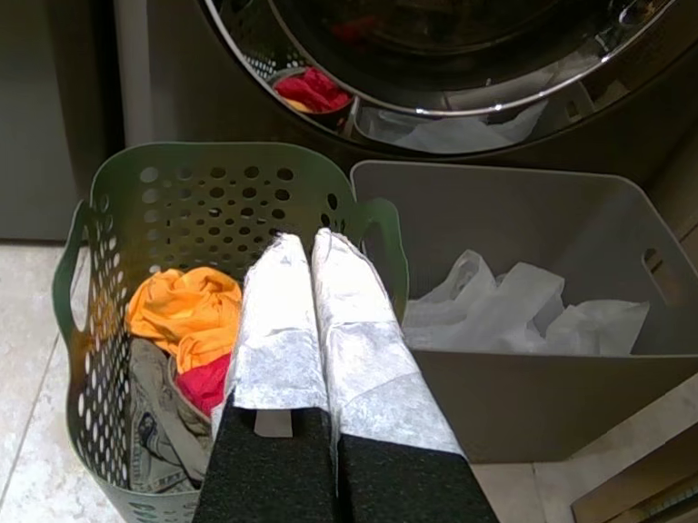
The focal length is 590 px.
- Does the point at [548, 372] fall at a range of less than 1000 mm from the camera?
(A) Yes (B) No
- A
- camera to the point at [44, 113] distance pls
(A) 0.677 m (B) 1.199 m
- A
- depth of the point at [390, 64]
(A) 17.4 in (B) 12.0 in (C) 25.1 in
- C
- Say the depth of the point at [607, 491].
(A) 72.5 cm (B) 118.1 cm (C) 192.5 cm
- A
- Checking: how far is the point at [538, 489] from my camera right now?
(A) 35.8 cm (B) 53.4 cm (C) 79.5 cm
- C
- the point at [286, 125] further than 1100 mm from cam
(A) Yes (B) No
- B
